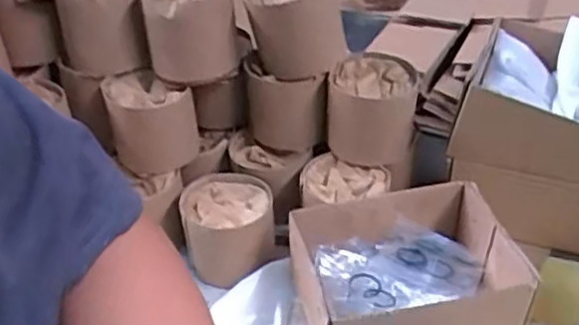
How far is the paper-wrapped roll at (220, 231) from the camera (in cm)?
70.0
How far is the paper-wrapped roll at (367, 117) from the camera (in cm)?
71.8
